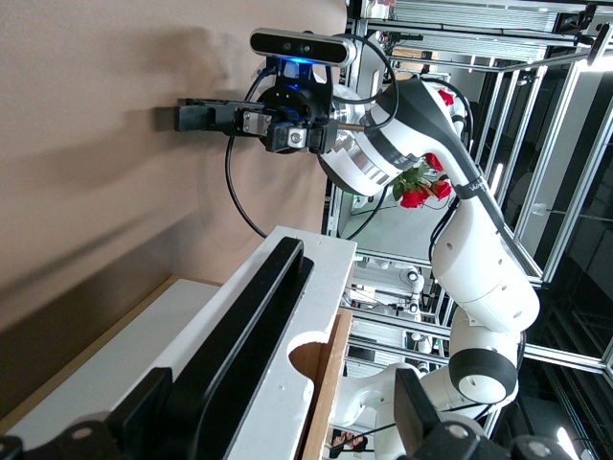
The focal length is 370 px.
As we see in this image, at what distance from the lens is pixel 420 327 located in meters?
1.498

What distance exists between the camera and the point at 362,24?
1610 millimetres

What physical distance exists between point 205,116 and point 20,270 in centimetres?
22.3

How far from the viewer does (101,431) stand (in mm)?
104

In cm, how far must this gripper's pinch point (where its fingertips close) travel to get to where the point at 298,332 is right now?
4.8

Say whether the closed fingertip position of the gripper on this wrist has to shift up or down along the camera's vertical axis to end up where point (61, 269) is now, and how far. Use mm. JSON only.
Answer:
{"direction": "up", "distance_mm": 36}

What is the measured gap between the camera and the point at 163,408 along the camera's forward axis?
138 mm

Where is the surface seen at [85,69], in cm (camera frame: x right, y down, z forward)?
(-15.7, -11.6, 25.8)

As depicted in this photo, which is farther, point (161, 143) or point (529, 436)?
point (161, 143)

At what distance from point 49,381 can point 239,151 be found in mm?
371

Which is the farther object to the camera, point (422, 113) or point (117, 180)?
point (422, 113)

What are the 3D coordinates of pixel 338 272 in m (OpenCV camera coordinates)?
(0.021, 0.028, 0.269)

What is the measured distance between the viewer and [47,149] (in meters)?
0.241

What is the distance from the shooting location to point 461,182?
0.495 m

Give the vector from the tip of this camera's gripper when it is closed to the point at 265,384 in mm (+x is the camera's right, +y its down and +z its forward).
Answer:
(-11, 11, 15)

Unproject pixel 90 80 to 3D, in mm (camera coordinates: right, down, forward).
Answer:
(-157, -111, 264)

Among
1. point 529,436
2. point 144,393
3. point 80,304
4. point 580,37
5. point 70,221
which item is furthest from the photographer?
point 580,37

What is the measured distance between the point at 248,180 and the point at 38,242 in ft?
1.261

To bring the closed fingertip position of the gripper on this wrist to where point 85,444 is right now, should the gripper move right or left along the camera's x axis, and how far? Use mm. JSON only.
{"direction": "left", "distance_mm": 49}

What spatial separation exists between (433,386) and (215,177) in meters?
0.586

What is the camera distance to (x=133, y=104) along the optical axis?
311 mm

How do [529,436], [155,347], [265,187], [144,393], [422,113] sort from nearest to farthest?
[529,436] < [144,393] < [155,347] < [422,113] < [265,187]

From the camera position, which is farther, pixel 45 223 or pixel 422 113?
pixel 422 113

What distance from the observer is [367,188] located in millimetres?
527

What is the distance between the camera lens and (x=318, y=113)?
0.391m

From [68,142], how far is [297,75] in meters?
0.234

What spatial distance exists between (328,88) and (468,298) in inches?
13.20
